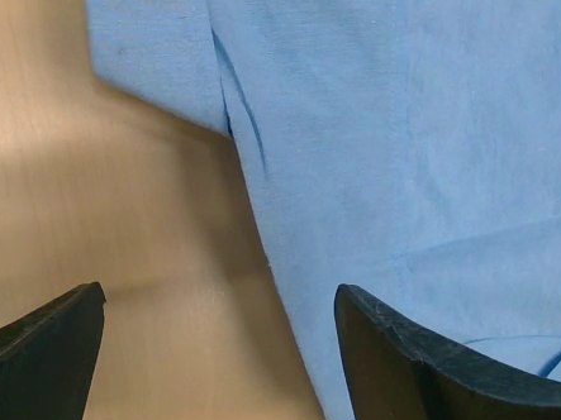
Looking at this photo, what's the depth of the point at (412, 9)?
Options: 218 mm | 118 mm
=> 218 mm
Compute the depth of the point at (191, 371) in camera coordinates.
Options: 125 mm | 206 mm | 75 mm
=> 206 mm
Find the depth of the point at (356, 101).
Options: 212 mm | 98 mm
=> 212 mm
Distance of the point at (44, 3) from camera < 320 mm?
Options: Yes | No
=> Yes
